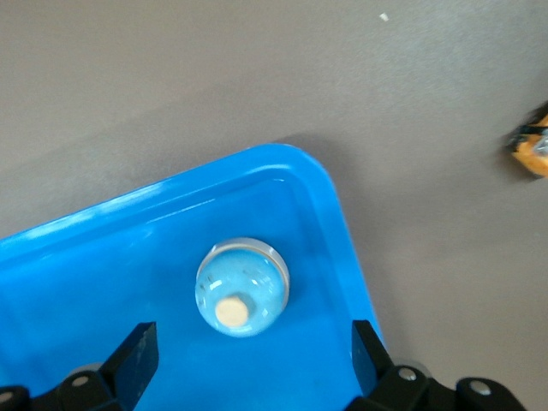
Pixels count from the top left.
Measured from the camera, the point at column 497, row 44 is 19.3 cm away.
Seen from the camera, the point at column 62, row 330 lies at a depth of 26.2 cm.
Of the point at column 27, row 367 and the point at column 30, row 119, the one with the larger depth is the point at column 27, row 367.
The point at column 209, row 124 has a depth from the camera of 21.8 cm.
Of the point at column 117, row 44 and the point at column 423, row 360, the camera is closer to the point at column 117, row 44.
